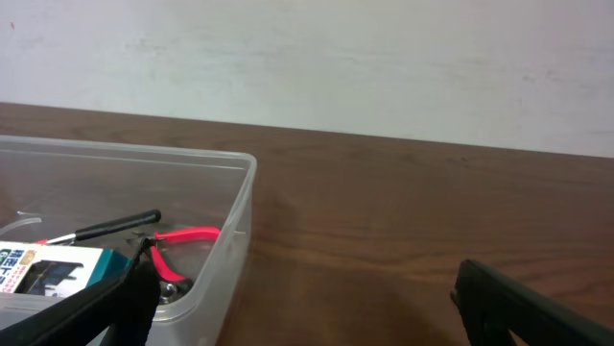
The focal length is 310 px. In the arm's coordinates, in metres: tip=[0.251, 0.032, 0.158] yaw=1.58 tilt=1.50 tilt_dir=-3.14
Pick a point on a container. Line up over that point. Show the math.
Container: at (75, 184)
Where the gripper would land: below the picture
Offset right in the picture ≈ -0.262 m
Offset up in the picture ≈ 0.235 m
Picture right, in the arm's axes = (cos(yaw), sin(yaw)) = (cos(1.58), sin(1.58)) = (-0.009, 1.000)
Picture up, in the arm's axes = (-sin(yaw), cos(yaw)) = (-1.000, -0.009)
Move = offset right × picture right + offset up × picture up = -0.262 × (-0.009, 1.000) + 0.235 × (-1.000, -0.009) = (-0.233, -0.264) m
Target = tip + move = (0.251, 0.032) + (-0.233, -0.264) = (0.018, -0.232) m
Length of the move = √((-0.233)² + (-0.264)²) = 0.352 m
Lined up already (within 0.02 m)? 0.352 ≥ 0.02, so no
